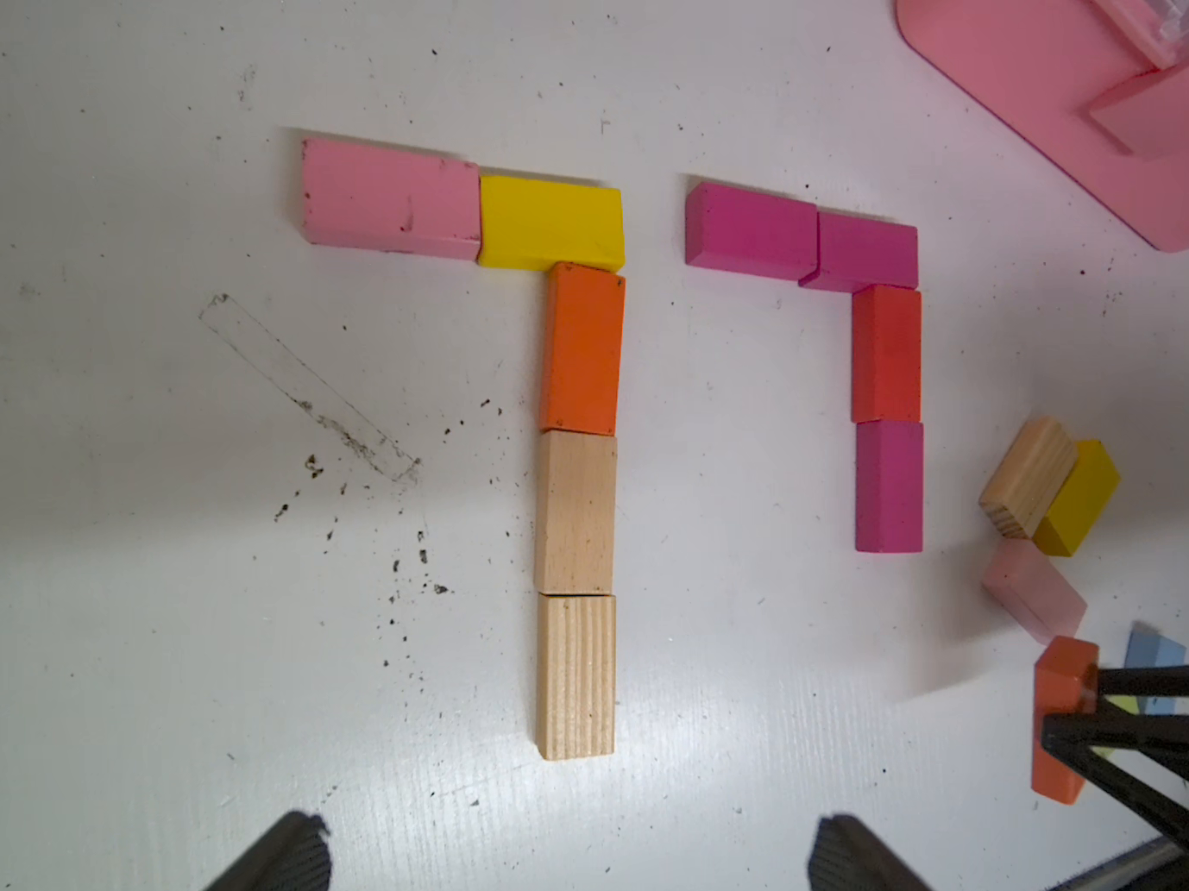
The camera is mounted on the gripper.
Question: Looking at this photo, what's the depth of the yellow block at [550, 221]? Measure in centimetres.
Answer: 22.1 centimeters.

Question: How long is the yellow block at [550, 221], measured along its longest visible side? Measure in centimetres.
Answer: 5.5 centimeters.

Question: I'd like the real length of the pale pink block at [383, 199], please. Measure in centimetres.
Answer: 5.9 centimeters.

Question: Width across the plain wood block at [573, 458], please. Measure in centimetres.
Answer: 3.1 centimeters.

